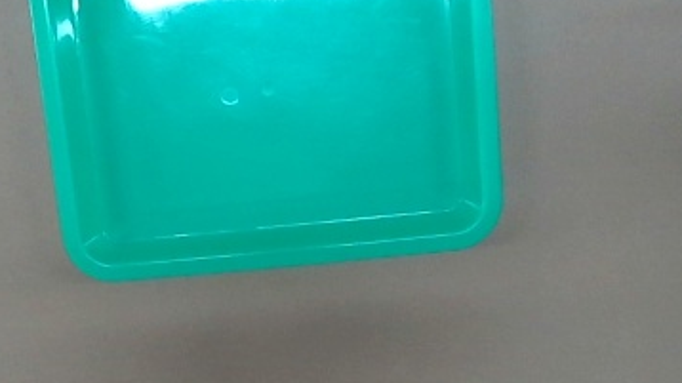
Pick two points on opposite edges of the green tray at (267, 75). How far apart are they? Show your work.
Physical span ≈ 33.0 cm
Edges: (46, 111), (493, 62)
Span in the image = sqrt((493 - 46)^2 + (111 - 62)^2) = 450 px
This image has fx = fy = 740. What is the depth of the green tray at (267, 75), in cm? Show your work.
Depth = focal length * physical span / span in the image = 740 * 33.0 / 450 = 54.3 cm
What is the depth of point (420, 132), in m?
0.571
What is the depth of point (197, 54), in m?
0.568
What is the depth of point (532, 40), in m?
0.559
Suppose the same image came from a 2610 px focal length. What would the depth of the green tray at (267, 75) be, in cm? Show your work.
Depth = focal length * physical span / span in the image = 2610 * 33.0 / 450 = 191.4 cm
